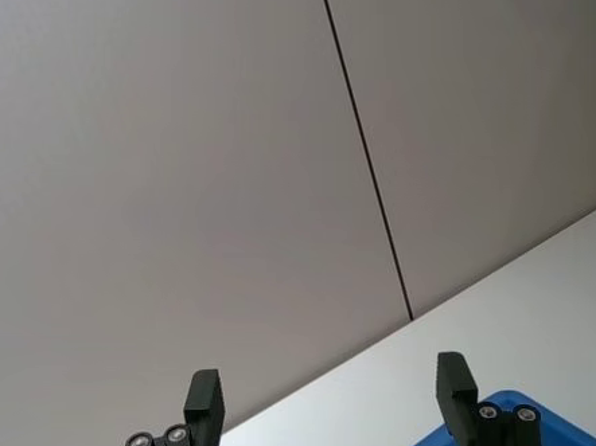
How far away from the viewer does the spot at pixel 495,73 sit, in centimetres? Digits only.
59.6
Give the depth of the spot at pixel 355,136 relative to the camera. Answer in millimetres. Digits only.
537
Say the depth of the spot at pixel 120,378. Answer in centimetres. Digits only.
47.0
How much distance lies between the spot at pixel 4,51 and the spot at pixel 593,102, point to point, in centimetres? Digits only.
66.7
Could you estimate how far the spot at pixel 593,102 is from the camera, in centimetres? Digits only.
67.2
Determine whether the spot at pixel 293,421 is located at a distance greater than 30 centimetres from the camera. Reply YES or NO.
YES.
